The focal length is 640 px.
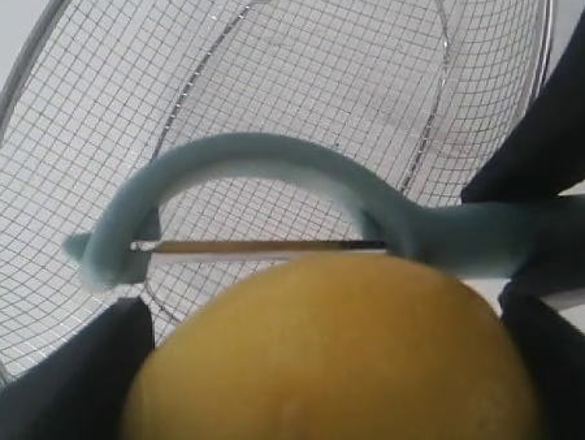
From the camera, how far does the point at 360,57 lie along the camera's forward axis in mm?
317

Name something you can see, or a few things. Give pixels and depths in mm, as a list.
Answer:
- peeler (451,241): 129 mm
- lemon (334,397): 80 mm
- basket (26,116): 289 mm

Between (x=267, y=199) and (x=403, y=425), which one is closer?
(x=403, y=425)

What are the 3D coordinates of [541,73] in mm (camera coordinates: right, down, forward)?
(91, -54, 229)

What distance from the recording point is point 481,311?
93mm

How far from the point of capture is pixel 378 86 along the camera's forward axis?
1.021 ft

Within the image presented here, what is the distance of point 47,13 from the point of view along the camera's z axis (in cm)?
28.6

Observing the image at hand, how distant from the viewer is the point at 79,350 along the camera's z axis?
97 millimetres

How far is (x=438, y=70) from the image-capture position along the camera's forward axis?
0.999 ft

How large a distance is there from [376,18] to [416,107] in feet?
0.176

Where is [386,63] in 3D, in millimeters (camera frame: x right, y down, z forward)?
(47, -78, 313)

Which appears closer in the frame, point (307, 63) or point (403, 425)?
point (403, 425)

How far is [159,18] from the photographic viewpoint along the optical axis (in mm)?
319

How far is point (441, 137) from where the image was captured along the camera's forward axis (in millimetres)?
297

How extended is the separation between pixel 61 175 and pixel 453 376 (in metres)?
0.259

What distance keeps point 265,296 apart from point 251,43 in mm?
261

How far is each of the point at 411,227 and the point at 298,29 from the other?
0.742 ft

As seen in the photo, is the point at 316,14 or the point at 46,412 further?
the point at 316,14
